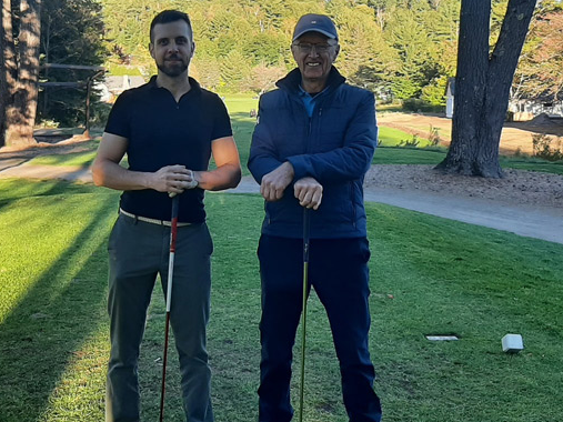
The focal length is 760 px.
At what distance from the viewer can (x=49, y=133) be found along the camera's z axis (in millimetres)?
31283

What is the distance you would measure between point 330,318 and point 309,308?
10.0 ft

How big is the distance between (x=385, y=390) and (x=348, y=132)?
1.87 meters

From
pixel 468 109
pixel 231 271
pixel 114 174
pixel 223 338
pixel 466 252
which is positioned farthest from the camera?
pixel 468 109

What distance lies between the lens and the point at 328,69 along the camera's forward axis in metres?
3.41

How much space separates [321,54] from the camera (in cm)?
337

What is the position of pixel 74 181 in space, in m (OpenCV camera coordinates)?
(-4.69, -0.67, 17.12)

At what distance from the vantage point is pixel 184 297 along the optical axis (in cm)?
331

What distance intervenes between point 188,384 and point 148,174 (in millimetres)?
967

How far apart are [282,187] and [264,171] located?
0.53ft

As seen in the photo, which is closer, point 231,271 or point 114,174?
point 114,174

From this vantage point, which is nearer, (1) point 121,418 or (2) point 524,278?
(1) point 121,418

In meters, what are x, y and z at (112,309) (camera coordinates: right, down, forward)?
(-0.74, 0.43, 3.30)

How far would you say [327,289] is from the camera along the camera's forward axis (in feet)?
11.1

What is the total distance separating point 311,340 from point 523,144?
33679 mm

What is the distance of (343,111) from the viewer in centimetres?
342

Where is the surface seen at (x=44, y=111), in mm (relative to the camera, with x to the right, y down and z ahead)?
(-12868, -5414, 41043)

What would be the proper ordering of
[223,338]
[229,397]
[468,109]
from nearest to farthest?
[229,397] → [223,338] → [468,109]

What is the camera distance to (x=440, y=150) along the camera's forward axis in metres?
29.8

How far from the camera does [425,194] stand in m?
16.9

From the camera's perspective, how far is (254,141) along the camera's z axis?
3532 millimetres

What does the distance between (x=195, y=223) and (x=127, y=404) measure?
0.87 meters

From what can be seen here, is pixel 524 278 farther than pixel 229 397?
Yes
